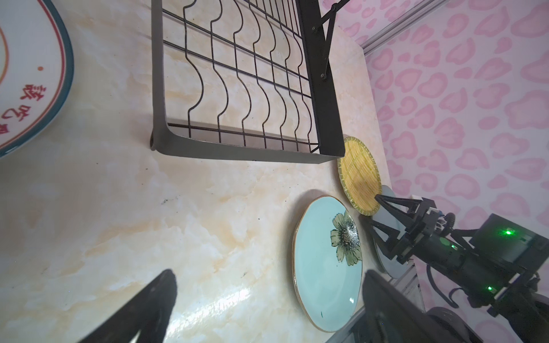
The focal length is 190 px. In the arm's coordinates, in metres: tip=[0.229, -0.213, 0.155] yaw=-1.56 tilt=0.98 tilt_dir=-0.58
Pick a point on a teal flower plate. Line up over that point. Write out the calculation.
Teal flower plate: at (321, 276)
Spot straight below the gripper: (176, 257)
Gap right in the picture ≈ 0.236 m
Gap up in the picture ≈ -0.044 m
Picture right, in the arm's axes = (cos(yaw), sin(yaw)) = (cos(-1.56), sin(-1.56)) = (0.011, -1.000)
Picture up, in the arm's axes = (-sin(yaw), cos(yaw)) = (1.000, 0.011)
Move = gap right × picture right + gap up × picture up = 0.236 × (0.011, -1.000) + (-0.044) × (1.000, 0.011) = (-0.041, -0.236) m
Target = tip + move = (0.229, -0.213) + (-0.041, -0.236) = (0.188, -0.449) m
Distance to move = √((-0.041)² + (-0.236)²) = 0.240 m
Lined up before the move (within 0.02 m)? 0.240 ≥ 0.02, so no
